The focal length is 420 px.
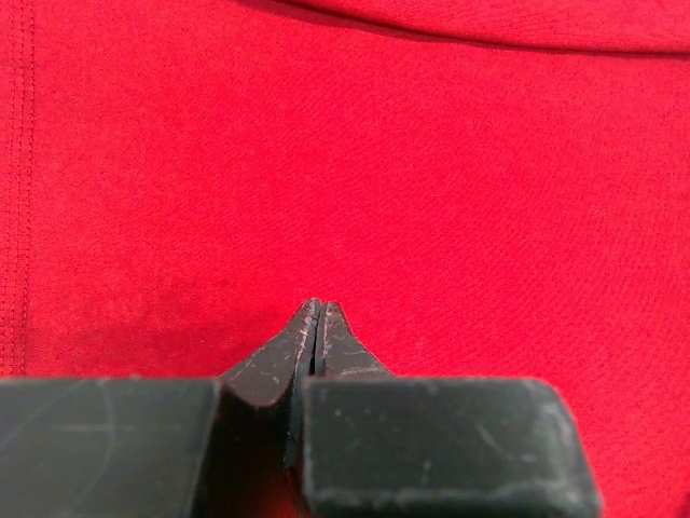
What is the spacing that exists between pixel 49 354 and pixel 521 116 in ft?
0.80

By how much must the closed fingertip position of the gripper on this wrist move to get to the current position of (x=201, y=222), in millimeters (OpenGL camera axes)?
(-53, 34, -33)

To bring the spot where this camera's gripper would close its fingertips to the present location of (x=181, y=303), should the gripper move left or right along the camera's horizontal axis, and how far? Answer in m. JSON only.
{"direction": "left", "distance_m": 0.061}

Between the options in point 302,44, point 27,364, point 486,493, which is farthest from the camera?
point 302,44

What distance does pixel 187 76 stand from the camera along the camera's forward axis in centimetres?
18.2

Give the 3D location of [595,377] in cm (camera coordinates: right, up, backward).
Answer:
(13.6, -6.0, -22.0)

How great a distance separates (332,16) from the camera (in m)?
0.20

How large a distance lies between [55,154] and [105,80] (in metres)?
0.04

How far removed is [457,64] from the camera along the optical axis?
208 millimetres

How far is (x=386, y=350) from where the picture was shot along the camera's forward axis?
0.20m

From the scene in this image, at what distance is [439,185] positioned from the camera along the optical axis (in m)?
0.20

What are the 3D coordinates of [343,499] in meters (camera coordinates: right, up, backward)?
(0.000, -0.016, -0.029)

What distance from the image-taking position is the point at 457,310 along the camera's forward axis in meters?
0.20

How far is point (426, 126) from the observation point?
204 mm

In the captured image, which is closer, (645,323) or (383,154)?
(383,154)

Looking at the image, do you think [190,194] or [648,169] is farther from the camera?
[648,169]

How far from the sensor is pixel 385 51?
0.656 feet

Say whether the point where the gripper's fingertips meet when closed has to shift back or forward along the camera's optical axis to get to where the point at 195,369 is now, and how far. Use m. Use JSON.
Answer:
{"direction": "forward", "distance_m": 0.032}

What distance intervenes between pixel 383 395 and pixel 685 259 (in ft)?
0.91

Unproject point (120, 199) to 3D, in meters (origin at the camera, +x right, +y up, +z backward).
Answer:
(-0.091, 0.027, -0.176)

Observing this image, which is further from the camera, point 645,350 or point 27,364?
point 645,350

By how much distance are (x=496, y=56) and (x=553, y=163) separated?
2.43 inches

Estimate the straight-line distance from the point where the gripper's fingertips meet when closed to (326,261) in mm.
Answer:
47

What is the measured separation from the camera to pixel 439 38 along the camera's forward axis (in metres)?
0.21

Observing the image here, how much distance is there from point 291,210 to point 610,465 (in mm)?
211

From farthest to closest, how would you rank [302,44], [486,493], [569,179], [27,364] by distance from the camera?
[569,179], [302,44], [27,364], [486,493]

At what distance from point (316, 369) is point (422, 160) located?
0.14m
